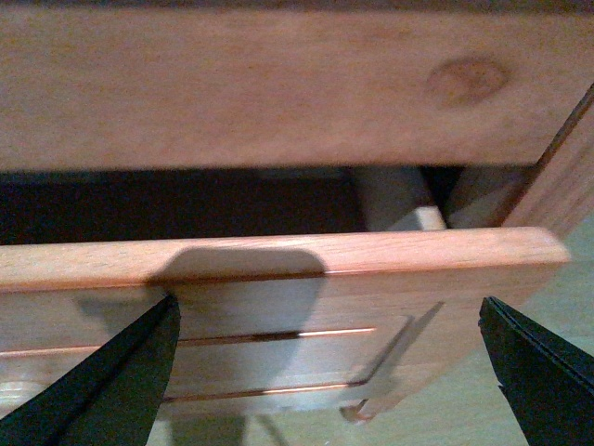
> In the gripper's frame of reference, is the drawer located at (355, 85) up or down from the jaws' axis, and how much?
0.054 metres up
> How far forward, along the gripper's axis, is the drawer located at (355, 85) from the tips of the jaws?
about 0.022 metres
